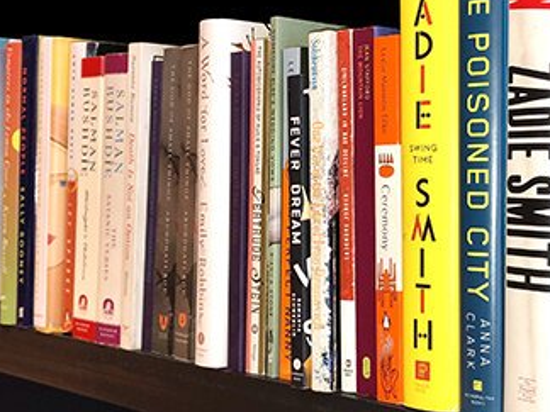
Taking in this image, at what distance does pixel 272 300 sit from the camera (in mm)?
712

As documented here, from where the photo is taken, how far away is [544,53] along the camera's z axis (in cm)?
54

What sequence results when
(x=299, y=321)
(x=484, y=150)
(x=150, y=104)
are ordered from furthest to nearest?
(x=150, y=104), (x=299, y=321), (x=484, y=150)

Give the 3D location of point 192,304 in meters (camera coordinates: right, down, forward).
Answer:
(-0.06, 0.07, 0.77)

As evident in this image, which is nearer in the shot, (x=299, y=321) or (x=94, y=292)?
(x=299, y=321)

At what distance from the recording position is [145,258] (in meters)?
0.82

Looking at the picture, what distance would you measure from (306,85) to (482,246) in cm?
18

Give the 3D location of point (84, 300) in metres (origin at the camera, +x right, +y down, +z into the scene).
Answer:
(-0.16, 0.08, 0.88)

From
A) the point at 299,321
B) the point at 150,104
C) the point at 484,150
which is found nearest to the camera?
the point at 484,150

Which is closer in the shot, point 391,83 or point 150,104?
point 391,83

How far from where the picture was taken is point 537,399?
548 millimetres

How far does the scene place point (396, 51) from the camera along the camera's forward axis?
24.5 inches

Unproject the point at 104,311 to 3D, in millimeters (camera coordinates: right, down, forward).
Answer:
(-136, 84, 860)

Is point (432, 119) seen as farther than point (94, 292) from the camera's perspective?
No

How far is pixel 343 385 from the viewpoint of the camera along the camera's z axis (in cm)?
66

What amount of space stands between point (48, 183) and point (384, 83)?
39 cm

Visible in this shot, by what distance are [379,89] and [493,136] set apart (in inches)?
3.9

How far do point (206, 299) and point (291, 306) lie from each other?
84 millimetres

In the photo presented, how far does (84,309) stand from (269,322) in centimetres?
22

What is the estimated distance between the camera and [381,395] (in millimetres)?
636

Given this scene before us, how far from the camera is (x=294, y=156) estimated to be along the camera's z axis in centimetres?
69

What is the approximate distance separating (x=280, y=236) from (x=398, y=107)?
132mm

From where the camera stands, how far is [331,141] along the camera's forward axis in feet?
2.18
